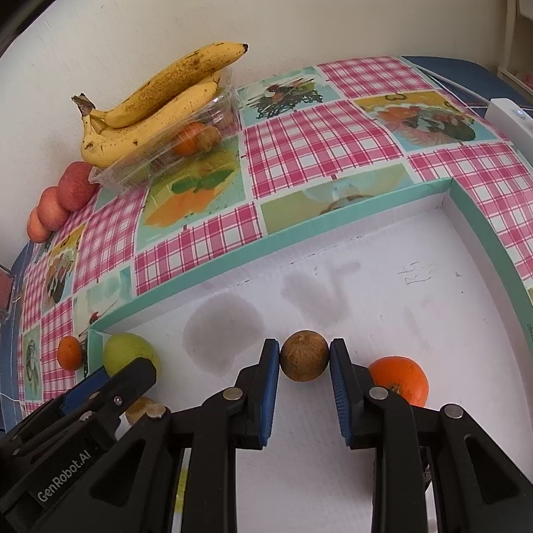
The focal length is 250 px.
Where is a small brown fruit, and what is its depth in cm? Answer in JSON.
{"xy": [306, 354], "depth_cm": 11.6}
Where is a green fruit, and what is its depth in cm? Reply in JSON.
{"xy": [123, 348], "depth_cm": 13.3}
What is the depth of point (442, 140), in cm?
16.8
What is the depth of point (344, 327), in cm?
14.2
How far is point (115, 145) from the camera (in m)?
0.174
